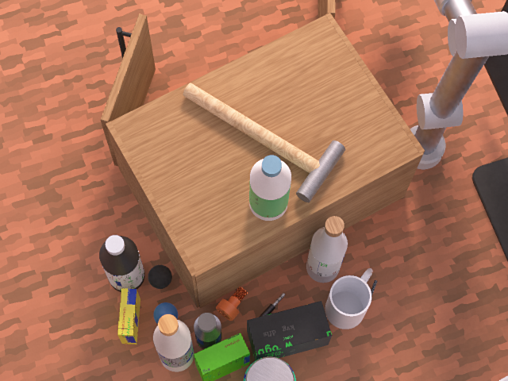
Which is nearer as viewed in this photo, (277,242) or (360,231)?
(277,242)

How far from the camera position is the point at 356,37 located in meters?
1.920

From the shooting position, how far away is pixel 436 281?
68.62 inches

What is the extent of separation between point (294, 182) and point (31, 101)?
0.583 m

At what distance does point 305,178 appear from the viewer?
1592mm

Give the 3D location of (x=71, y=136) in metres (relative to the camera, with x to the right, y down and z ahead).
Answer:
(-0.346, -0.101, 1.834)

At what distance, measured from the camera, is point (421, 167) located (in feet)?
5.939

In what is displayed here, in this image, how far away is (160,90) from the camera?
187.2 cm

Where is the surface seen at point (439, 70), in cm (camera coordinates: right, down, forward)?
(36.3, -23.5, 189.7)

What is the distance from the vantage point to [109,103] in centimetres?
163.6

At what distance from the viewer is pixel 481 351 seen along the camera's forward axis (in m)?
1.699

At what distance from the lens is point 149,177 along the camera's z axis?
5.213ft

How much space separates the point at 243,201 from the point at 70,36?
57.7 cm

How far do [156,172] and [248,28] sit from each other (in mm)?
467

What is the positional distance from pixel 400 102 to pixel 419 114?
194 mm

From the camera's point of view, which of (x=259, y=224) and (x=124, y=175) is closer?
(x=259, y=224)

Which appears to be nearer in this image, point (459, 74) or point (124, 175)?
point (459, 74)
